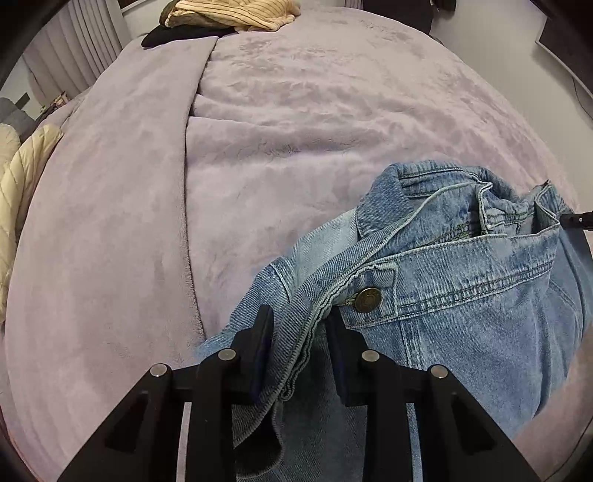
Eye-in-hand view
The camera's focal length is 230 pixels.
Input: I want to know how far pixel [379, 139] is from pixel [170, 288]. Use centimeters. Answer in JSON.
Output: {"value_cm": 25.8}
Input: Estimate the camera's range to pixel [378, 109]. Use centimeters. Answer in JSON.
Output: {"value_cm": 24.6}
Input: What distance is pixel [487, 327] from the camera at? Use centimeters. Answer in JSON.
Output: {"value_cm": 12.3}
